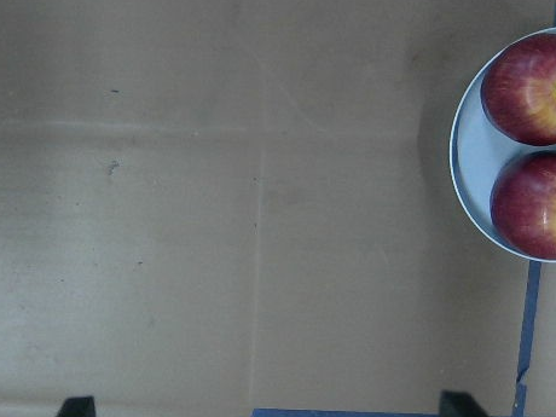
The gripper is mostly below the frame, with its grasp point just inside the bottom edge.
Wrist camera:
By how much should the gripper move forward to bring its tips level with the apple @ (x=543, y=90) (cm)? 23.3
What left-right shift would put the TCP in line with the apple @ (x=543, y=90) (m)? right 0.204
